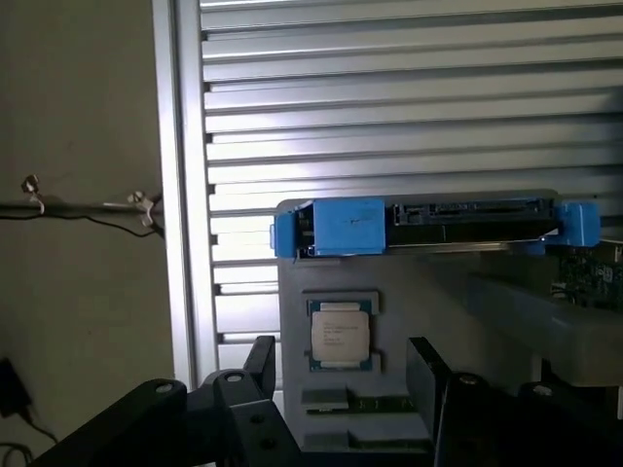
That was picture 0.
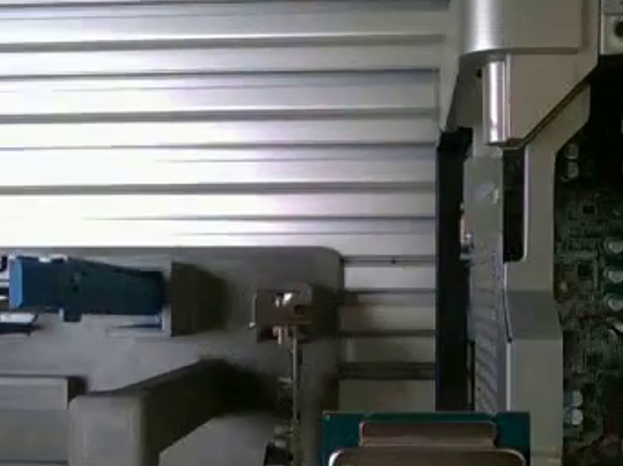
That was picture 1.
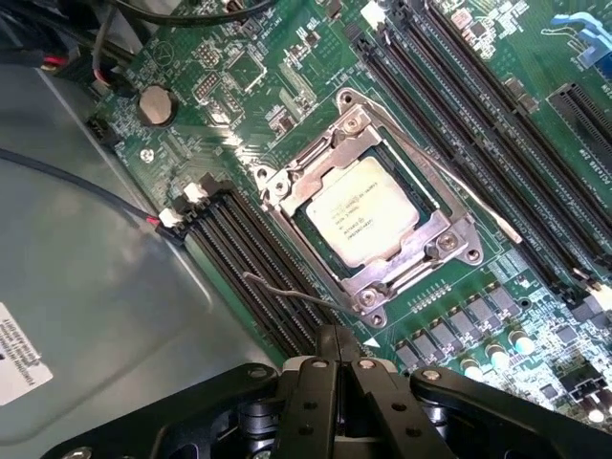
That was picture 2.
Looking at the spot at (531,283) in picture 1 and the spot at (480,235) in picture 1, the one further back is the spot at (480,235) in picture 1.
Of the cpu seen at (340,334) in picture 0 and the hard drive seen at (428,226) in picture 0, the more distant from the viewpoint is the cpu.
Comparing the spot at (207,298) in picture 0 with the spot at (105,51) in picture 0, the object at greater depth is the spot at (105,51) in picture 0.
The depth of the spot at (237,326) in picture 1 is 387 millimeters.
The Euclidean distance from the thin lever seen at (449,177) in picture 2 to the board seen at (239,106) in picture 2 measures 110 millimeters.
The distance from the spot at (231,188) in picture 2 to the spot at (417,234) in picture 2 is 95 millimeters.
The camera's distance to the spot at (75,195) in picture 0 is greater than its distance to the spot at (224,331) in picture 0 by 861 millimeters.
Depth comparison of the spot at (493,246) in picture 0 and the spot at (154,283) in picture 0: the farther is the spot at (154,283) in picture 0.
